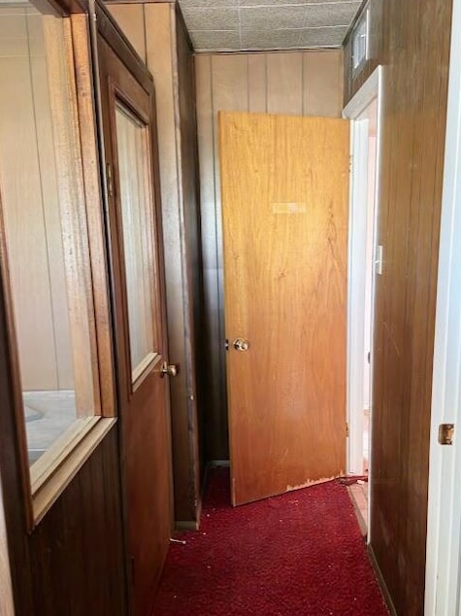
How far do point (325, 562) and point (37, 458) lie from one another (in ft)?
5.12

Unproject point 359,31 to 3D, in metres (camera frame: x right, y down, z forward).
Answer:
(0.60, -1.28, 2.53)

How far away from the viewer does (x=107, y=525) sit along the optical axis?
4.85ft

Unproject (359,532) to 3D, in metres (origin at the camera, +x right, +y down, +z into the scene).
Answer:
(0.63, 1.10, 2.49)

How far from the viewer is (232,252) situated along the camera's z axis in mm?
2723

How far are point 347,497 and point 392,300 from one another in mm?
1415

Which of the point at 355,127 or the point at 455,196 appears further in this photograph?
the point at 355,127

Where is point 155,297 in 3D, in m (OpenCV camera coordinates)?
(-0.33, -0.04, 2.35)

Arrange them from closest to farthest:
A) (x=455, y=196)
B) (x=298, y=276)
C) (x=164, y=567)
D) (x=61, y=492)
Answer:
(x=61, y=492) → (x=455, y=196) → (x=164, y=567) → (x=298, y=276)

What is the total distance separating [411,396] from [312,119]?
167 centimetres

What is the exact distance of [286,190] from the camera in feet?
9.08

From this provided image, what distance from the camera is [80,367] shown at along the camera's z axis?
1517 mm

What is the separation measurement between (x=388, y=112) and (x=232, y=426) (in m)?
1.68

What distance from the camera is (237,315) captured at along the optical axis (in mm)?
2741

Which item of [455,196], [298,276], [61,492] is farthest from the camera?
[298,276]

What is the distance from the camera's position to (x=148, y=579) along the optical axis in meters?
1.97

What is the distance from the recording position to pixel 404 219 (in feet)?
5.82

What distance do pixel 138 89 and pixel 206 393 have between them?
1.74 meters

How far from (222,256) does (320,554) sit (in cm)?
159

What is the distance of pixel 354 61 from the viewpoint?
2.68 metres

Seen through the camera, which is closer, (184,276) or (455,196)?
(455,196)

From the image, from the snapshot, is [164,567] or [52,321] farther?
[164,567]

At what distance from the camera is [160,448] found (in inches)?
89.7
